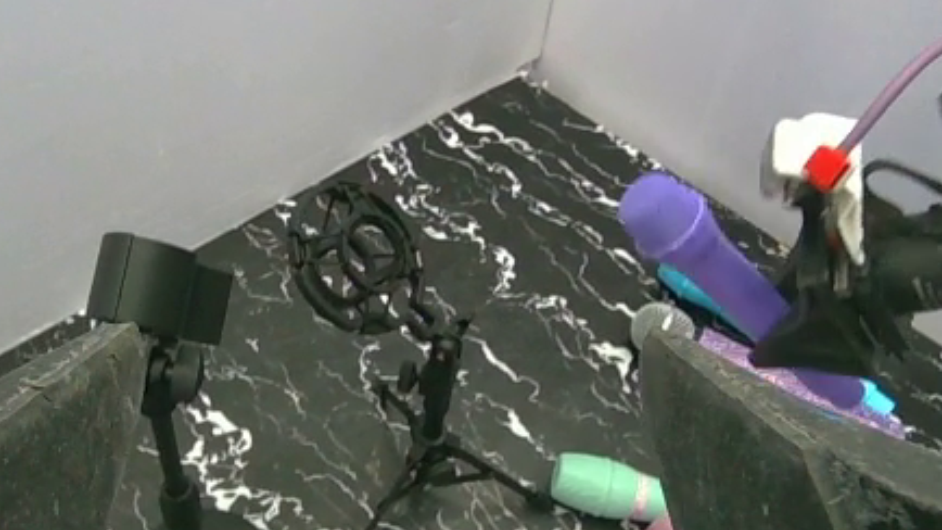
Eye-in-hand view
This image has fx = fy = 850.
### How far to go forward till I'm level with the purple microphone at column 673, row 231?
26.0 cm ahead.

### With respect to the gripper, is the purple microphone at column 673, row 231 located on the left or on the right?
Right for the purple microphone at column 673, row 231.

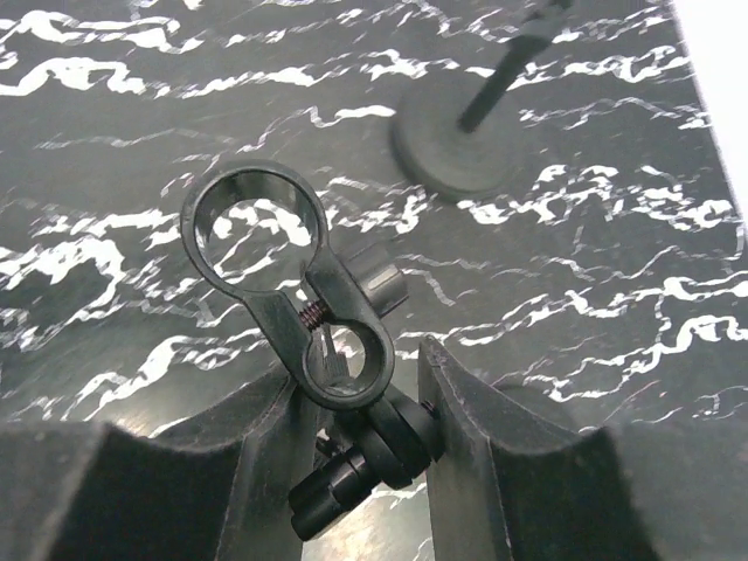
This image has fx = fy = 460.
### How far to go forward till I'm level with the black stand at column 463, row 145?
24.2 cm ahead.

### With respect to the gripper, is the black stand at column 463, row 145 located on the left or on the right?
Right for the black stand at column 463, row 145.

